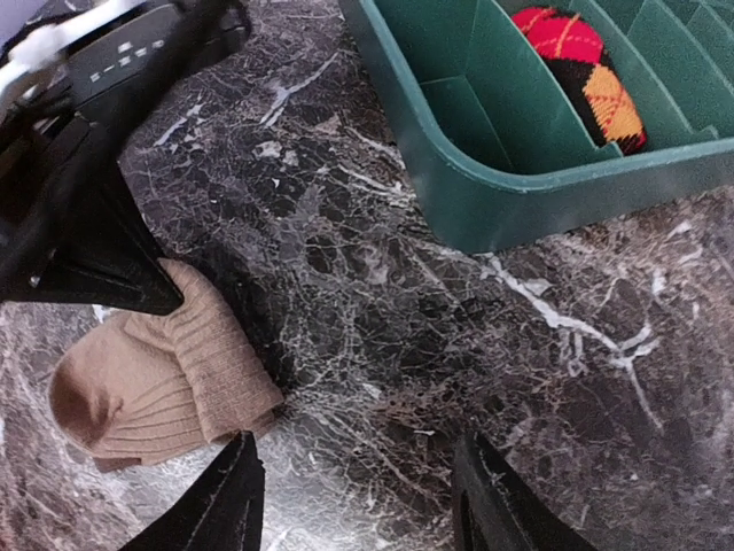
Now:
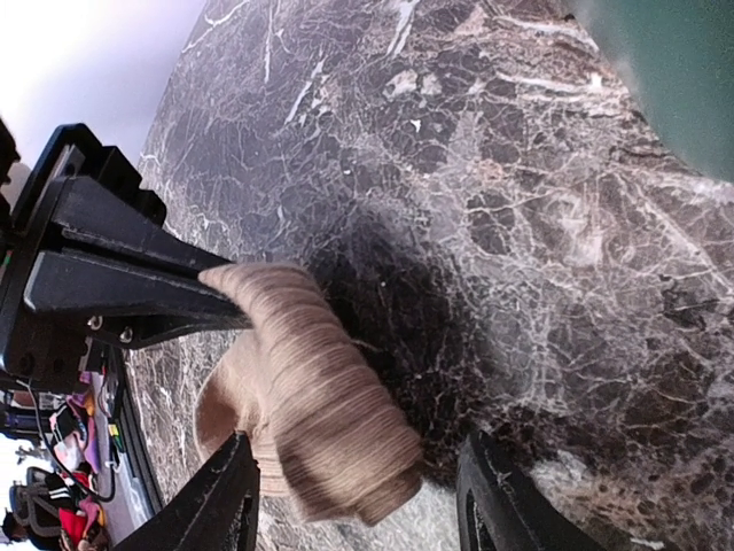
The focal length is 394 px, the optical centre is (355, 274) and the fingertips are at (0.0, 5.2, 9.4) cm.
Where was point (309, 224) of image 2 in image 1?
[173, 233]
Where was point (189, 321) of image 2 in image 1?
[101, 290]
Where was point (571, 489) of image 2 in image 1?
[374, 406]
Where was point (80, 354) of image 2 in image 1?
out of view
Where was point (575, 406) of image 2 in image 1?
[371, 358]
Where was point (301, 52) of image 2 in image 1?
[178, 88]
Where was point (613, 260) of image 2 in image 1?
[392, 282]
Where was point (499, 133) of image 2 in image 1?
[333, 203]
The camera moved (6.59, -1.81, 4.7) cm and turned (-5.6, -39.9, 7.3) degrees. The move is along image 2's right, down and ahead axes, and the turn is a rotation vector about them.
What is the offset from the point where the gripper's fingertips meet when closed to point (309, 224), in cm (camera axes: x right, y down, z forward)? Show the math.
Match in image 1: (173, 233)
Lens distortion: too large to triangulate
Depth ≈ 16.6 cm
Right of the camera = (x - centre x) * depth / focal length = (309 - 355) * 16.6 / 394 = -1.9 cm
Down from the camera = (y - centre y) * depth / focal length = (224 - 274) * 16.6 / 394 = -2.1 cm
From the fingertips = (right, down, depth) - fingertips = (-1.9, -2.1, 16.6) - (0.0, 5.2, 9.4) = (-1.9, -7.3, 7.2) cm
If I closed now, would that point be between the fingertips? no
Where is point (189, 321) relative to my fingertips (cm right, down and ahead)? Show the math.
Match in image 1: (101, 290)
Lens distortion: too large to triangulate
Depth ≈ 13.1 cm
Right of the camera ≈ -5.9 cm
Down from the camera ≈ 1.7 cm
From the fingertips = (right, down, depth) - fingertips = (-5.9, 1.7, 13.1) - (0.0, 5.2, 9.4) = (-5.9, -3.5, 3.7) cm
If I closed now, would that point be between the fingertips? no
